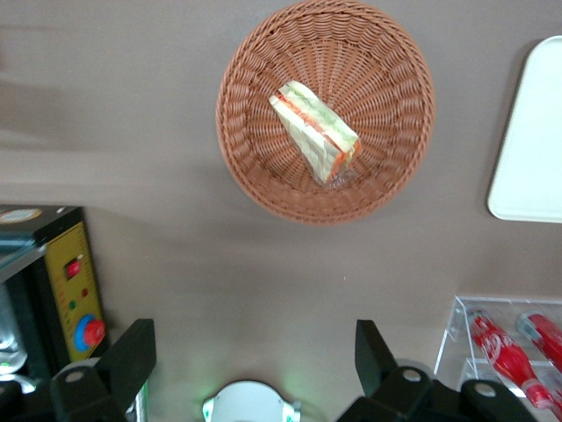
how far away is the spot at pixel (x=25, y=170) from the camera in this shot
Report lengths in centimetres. 54.4
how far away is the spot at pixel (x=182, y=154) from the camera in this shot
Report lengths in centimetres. 53.1
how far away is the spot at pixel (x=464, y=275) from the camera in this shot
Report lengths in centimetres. 59.4
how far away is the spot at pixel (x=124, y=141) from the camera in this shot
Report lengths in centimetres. 52.5
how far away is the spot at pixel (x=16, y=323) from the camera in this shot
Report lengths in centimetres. 49.1
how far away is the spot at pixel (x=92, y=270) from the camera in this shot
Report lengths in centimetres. 59.3
